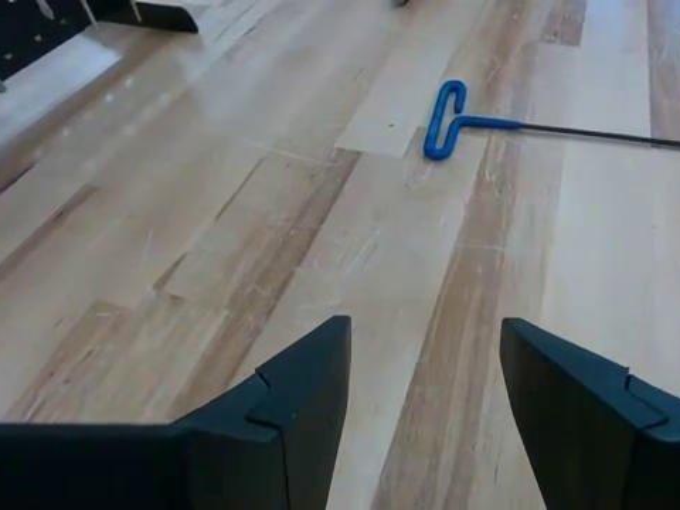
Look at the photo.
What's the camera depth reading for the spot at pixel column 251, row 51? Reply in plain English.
The spot at pixel column 251, row 51 sits about 36.8 cm away.

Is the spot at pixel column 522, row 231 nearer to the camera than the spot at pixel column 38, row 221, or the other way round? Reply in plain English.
The spot at pixel column 522, row 231 is closest.

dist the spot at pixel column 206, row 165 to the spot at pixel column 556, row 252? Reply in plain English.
Roughly 20.3 cm in a straight line.

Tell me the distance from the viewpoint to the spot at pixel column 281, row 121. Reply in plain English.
It's roughly 30.3 cm from the lens.

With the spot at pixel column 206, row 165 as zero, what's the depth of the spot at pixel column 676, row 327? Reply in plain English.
Roughly -10.6 cm.

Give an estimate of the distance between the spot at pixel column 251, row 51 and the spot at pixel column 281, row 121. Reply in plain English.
Just about 10.2 cm.

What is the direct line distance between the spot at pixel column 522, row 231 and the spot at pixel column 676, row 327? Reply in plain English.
Estimated: 7.8 cm.

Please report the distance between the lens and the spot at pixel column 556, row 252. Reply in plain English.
20.9 cm, roughly.

